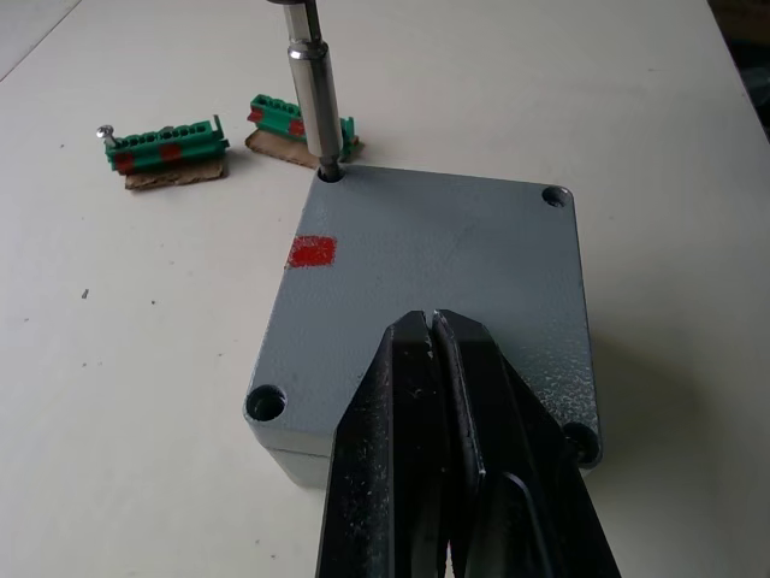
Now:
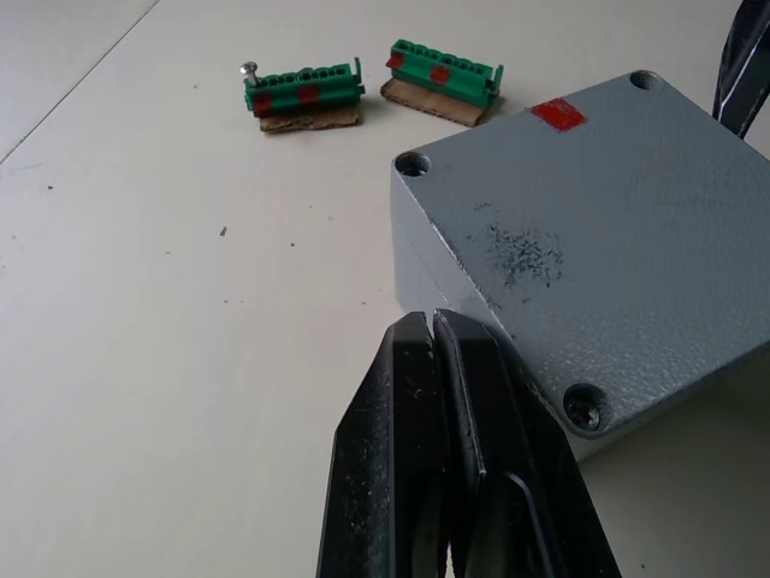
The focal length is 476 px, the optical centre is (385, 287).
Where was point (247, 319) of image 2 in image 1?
[105, 382]
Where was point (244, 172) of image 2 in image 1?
[108, 232]
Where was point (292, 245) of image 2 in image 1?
[154, 302]
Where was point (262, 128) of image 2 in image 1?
[127, 186]
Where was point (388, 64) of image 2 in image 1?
[249, 118]
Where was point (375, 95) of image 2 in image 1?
[241, 147]
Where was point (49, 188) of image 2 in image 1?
out of view
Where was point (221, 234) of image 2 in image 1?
[83, 296]
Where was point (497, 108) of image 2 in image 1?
[356, 154]
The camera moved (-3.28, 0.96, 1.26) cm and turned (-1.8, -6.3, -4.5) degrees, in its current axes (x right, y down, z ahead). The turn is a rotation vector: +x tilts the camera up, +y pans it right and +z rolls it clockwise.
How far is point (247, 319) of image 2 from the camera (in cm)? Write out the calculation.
Same point in image 1: (105, 382)
Lens distortion: small
Corrected for the turn = (105, 382) rotated by (1.8, 6.3, 4.5) degrees = (167, 343)
Shift in x = 167 - 247 = -80 px
Pixels from centre = 167 - 385 = -218 px
Depth = (focal length * move right - pixels from centre * move ahead) / shift = (476 * (-3.28) - (-218) * 1.26) / (-80) = (-1561.28 - (-274.68)) / (-80) = -1286.6 / (-80) = 16.1 cm
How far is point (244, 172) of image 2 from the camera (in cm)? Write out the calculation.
Same point in image 1: (108, 232)
Lens distortion: small
Corrected for the turn = (108, 232) rotated by (1.8, 6.3, 4.5) degrees = (178, 202)
Shift in x = 178 - 244 = -66 px
Pixels from centre = 178 - 385 = -207 px
Depth = (focal length * move right - pixels from centre * move ahead) / shift = (476 * (-3.28) - (-207) * 1.26) / (-66) = (-1561.28 - (-260.82)) / (-66) = -1300.46 / (-66) = 19.7 cm
